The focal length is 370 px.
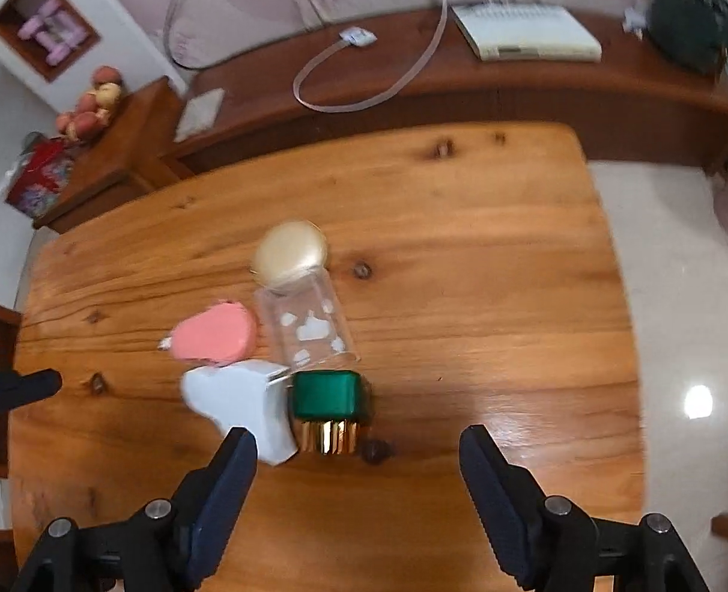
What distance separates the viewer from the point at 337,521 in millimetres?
182

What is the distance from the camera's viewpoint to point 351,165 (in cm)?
26.9

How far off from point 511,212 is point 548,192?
1.34 inches

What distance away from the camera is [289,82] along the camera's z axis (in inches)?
31.10

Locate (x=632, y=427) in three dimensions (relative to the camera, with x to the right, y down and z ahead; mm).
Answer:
(155, 70, 162)

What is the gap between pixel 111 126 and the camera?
0.80 metres

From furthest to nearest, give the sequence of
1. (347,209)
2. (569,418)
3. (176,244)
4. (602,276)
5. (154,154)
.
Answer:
(154,154) > (176,244) > (347,209) > (602,276) > (569,418)

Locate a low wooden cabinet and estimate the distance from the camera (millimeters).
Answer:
(533, 74), 639 millimeters

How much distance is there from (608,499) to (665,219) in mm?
1047

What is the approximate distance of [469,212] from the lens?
9.15 inches

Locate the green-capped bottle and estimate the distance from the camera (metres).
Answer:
(332, 401), 0.173 metres

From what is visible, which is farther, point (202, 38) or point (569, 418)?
point (202, 38)

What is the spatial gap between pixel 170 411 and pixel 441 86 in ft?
2.52

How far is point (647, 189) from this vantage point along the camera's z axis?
84.6 cm

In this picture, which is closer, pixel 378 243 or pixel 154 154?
pixel 378 243

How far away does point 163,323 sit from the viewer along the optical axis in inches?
10.25

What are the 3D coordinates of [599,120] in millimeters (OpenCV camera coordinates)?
(596, -467, 734)

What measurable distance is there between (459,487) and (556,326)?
106 mm

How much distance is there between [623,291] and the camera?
0.19 meters
